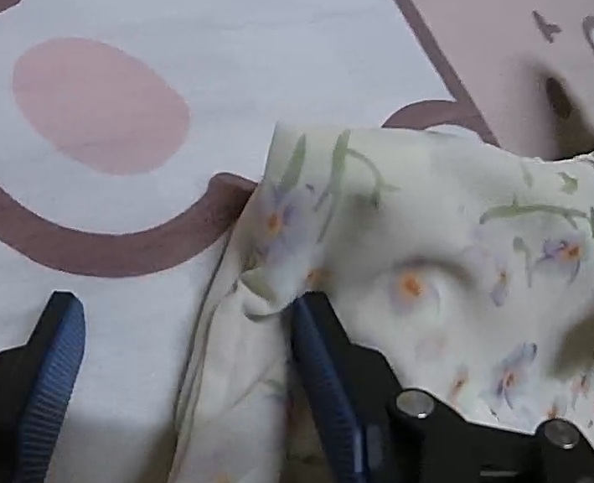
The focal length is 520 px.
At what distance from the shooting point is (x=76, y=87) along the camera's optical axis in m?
0.133

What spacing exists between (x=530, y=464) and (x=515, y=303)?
8.3 centimetres

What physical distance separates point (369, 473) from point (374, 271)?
0.064m

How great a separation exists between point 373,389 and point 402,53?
15.1 cm

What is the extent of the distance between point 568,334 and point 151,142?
0.533 feet

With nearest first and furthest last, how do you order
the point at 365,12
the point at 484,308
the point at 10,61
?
1. the point at 10,61
2. the point at 484,308
3. the point at 365,12

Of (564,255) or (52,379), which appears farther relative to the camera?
(564,255)

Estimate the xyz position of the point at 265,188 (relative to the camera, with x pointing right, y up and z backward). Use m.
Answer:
(-0.008, 0.014, -0.132)

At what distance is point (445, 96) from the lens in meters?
0.206

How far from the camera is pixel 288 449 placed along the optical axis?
0.397 feet

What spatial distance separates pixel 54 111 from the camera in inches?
5.04

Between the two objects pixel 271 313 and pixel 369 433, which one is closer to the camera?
pixel 369 433

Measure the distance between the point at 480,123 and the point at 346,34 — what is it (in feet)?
0.236

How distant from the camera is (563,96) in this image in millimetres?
264

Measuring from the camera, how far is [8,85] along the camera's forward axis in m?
0.123

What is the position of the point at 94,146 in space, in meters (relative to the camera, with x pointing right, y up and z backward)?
(-0.055, 0.026, -0.131)

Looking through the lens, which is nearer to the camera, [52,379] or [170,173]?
[52,379]

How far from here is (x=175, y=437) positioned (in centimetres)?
12.2

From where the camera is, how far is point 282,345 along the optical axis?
0.414 ft

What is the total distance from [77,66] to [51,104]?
0.050 feet

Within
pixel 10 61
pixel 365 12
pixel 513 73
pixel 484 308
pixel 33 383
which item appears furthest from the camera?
pixel 513 73

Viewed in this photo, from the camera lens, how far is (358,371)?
0.331ft

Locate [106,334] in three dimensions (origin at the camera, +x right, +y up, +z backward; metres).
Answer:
(-0.046, -0.024, -0.121)
